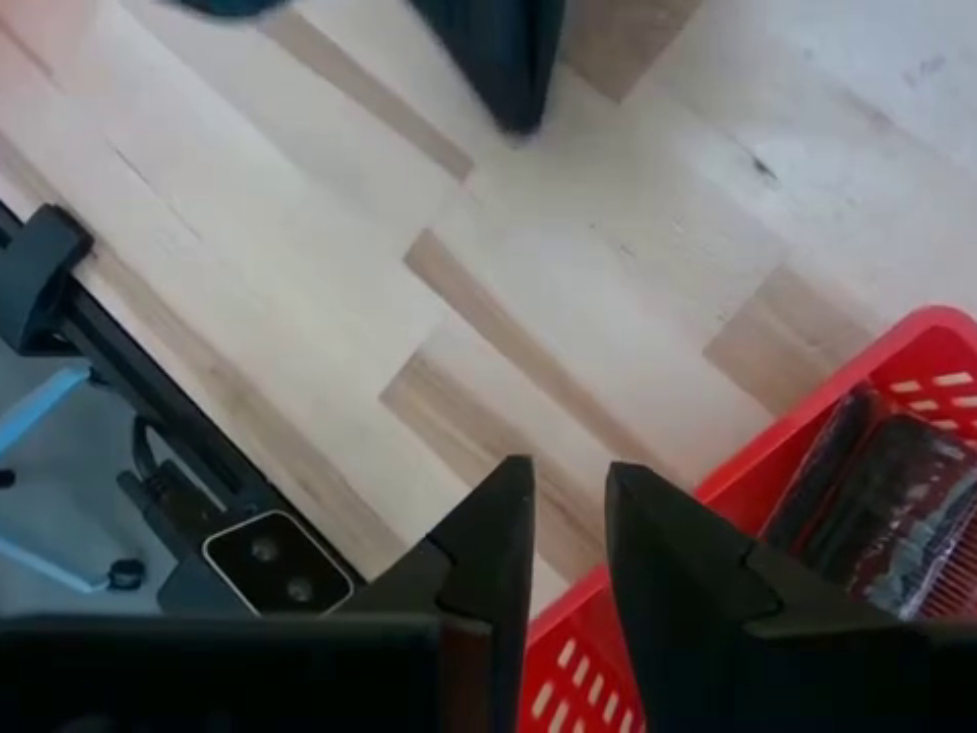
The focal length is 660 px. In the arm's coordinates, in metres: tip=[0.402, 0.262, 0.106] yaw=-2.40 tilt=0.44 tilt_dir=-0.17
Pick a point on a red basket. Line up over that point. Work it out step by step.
Red basket: at (935, 365)
Going straight down, the gripper lands at: (638, 420)
Error right in the picture: about 0.076 m
Error up in the picture: about 0.018 m
Picture right, in the arm's axes = (cos(yaw), sin(yaw)) = (cos(-2.40), sin(-2.40)) = (-0.737, -0.675)
Picture up, in the arm's axes = (-sin(yaw), cos(yaw)) = (0.675, -0.737)
Move = error right * picture right + error up * picture up = 0.076 * (-0.737, -0.675) + 0.018 * (0.675, -0.737) = (-0.044, -0.065) m
Target = tip + move = (0.402, 0.262) + (-0.044, -0.065) = (0.358, 0.197) m
Length of the move = sqrt((-0.044)^2 + (-0.065)^2) = 0.078 m
Lined up before the move (within 0.02 m)? 0.078 >= 0.02, so no
